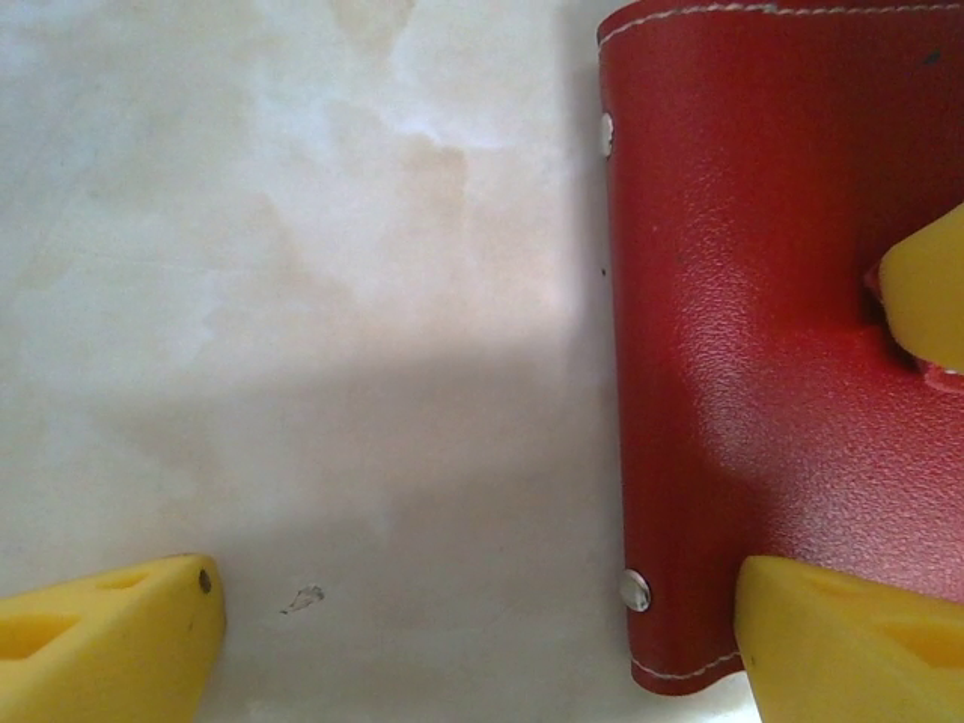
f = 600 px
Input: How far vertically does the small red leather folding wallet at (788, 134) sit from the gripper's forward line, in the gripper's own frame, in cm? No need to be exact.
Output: Jog 6 cm up.
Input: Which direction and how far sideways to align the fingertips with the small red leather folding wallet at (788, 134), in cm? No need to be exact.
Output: 5 cm right.
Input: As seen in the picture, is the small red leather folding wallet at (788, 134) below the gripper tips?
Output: No.
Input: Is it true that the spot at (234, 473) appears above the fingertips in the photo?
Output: Yes.
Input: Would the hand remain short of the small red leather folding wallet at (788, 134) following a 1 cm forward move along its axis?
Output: yes
